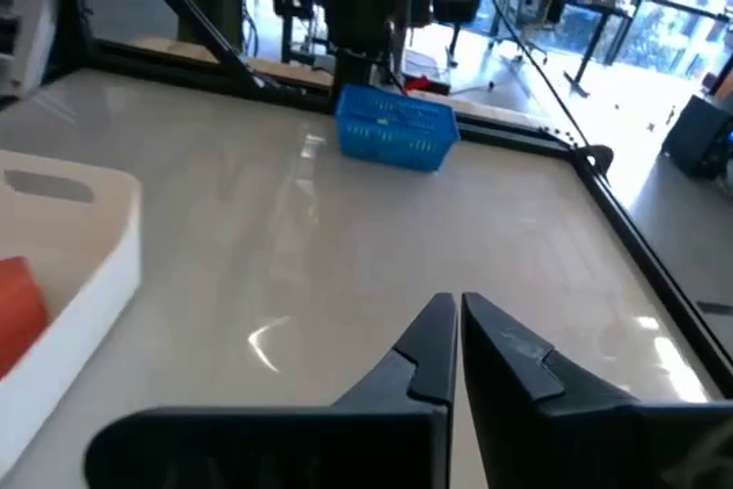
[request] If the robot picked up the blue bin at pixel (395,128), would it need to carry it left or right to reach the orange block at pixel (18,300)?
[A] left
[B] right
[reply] A
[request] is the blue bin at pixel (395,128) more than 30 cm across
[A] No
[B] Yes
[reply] A
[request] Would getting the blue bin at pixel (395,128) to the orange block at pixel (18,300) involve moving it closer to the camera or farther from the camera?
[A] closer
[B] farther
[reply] A
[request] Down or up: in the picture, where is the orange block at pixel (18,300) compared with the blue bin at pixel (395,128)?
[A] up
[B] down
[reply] B
